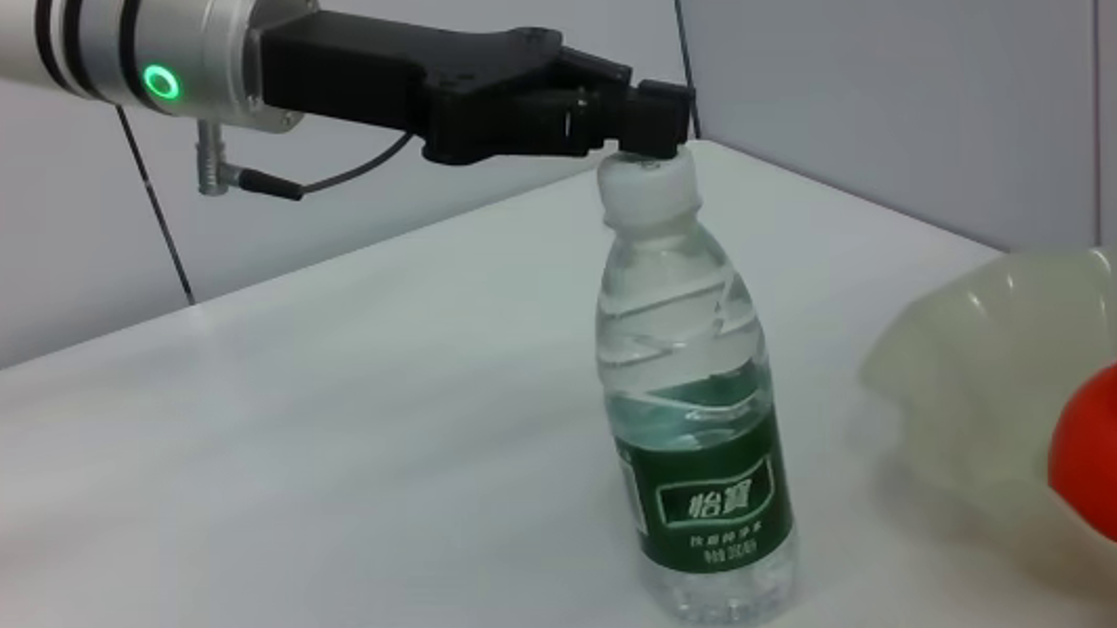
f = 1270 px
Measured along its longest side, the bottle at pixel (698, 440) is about 17.6 centimetres.
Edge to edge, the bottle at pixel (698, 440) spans 5.9 centimetres.
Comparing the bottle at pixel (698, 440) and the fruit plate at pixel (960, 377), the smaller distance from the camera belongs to the bottle.
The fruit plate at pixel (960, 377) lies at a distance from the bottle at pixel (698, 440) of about 16.1 centimetres.
